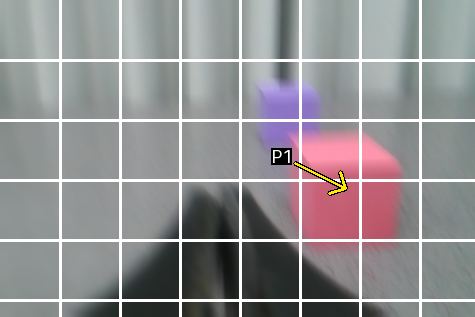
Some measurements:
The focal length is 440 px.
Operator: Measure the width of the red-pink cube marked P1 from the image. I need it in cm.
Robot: ~8.0cm
